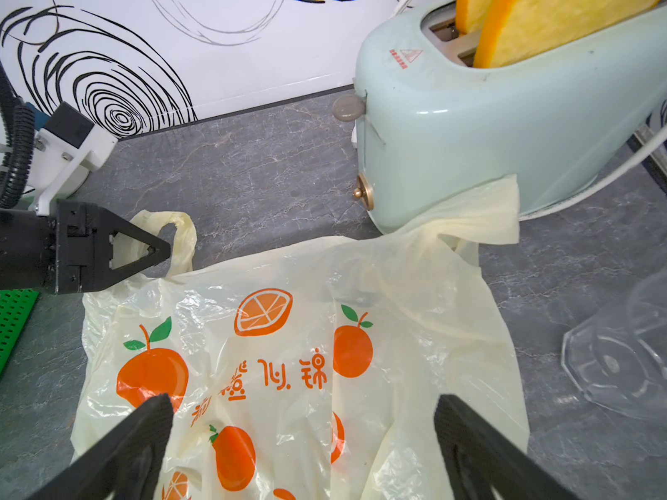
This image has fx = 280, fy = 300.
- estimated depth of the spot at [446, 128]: 19.0 cm.
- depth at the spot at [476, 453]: 8.0 cm.
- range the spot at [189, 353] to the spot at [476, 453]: 21.1 cm.
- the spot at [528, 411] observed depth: 24.6 cm.
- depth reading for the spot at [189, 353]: 21.8 cm.
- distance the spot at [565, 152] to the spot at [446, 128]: 11.2 cm.
